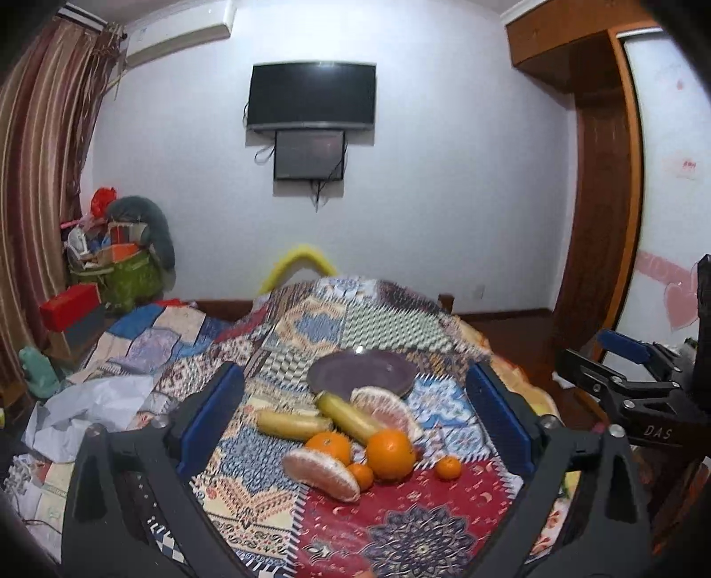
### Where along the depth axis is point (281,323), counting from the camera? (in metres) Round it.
0.6

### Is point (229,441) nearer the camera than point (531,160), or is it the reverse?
point (229,441)

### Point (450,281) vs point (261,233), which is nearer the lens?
point (261,233)

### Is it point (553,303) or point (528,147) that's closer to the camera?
point (528,147)

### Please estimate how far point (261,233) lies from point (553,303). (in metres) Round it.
2.5

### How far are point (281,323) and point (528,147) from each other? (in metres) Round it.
2.0

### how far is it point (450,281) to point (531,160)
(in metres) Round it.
1.1

